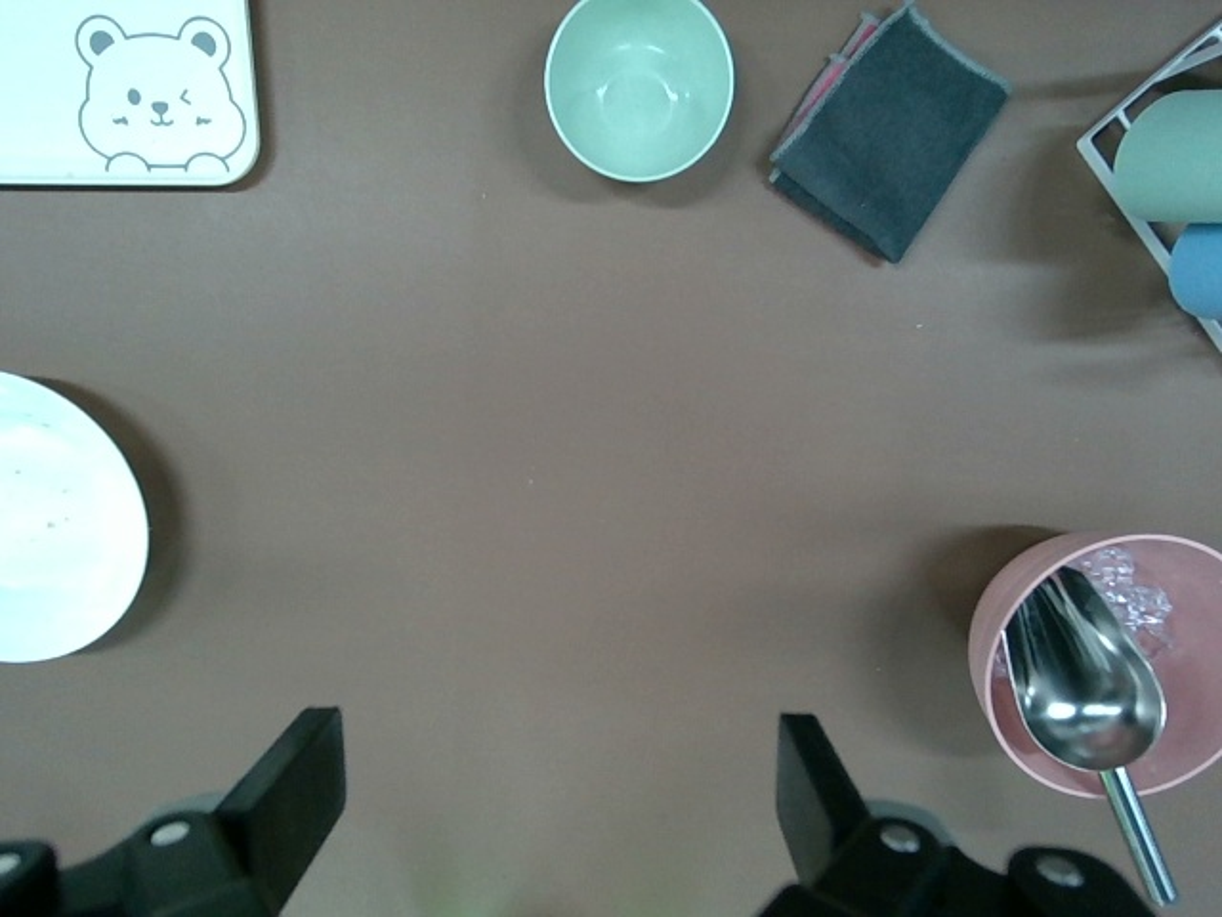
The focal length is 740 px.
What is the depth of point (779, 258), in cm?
54.1
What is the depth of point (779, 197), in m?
0.533
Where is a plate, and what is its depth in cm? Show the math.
Location: (58, 522)
Opposite edges: (74, 405), (74, 652)
Size in the image = 652 - 405 = 247 px
True size ≈ 19.0 cm
Depth = focal length × true size / size in the image = 740 × 19.0 / 247 = 56.9 cm
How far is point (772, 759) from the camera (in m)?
0.619
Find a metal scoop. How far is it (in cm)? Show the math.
Location: (1089, 690)
Opposite edges: (1071, 767), (1166, 699)
Size in the image = √((1166 - 1071)² + (767 - 699)²) = 117 px
True size ≈ 8.1 cm
Depth = focal length × true size / size in the image = 740 × 8.1 / 117 = 51.2 cm
